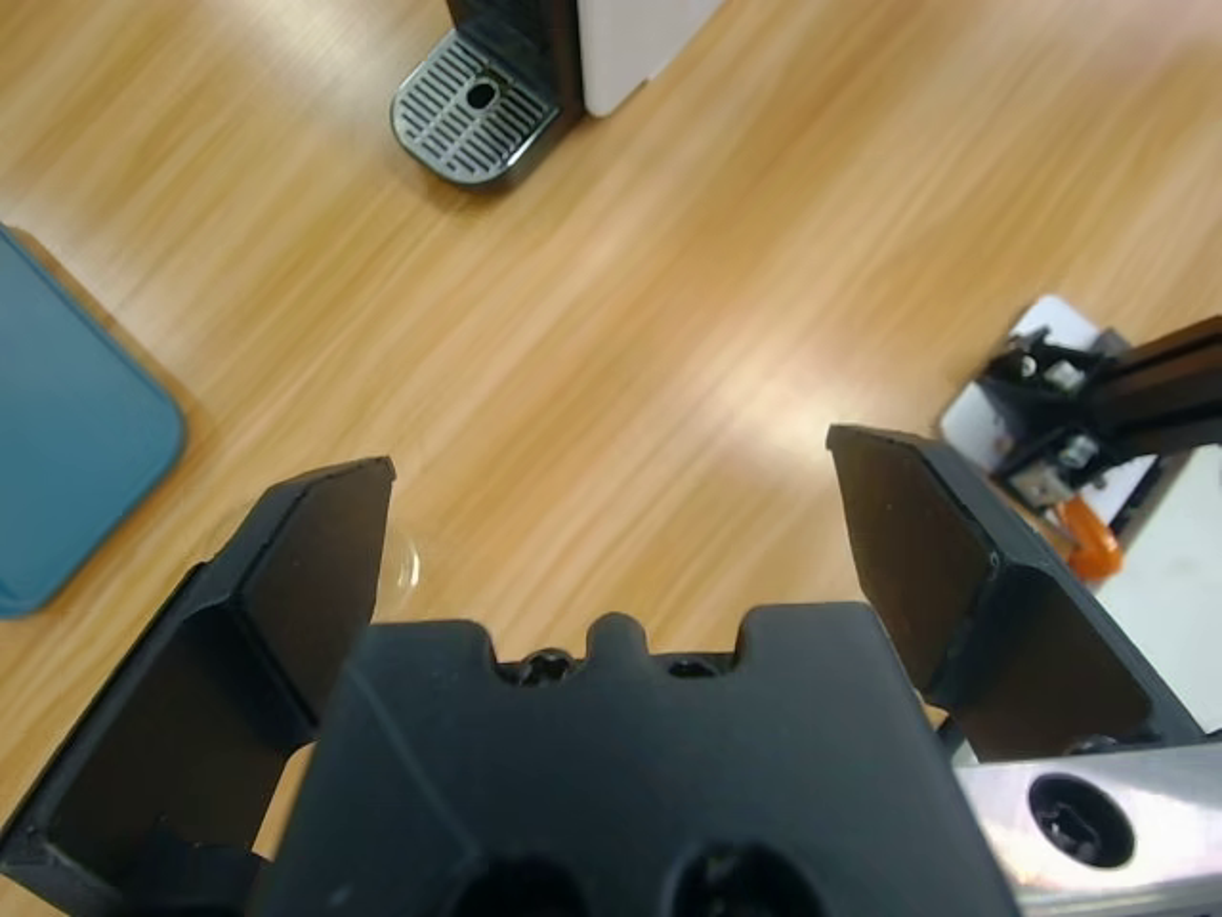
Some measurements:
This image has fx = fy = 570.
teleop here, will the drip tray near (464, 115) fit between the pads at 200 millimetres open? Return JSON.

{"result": true}

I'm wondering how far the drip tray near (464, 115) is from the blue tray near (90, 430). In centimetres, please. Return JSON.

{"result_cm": 29.0}

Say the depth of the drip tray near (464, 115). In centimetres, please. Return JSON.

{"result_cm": 32.4}

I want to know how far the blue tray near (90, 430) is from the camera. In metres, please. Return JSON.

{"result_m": 0.334}

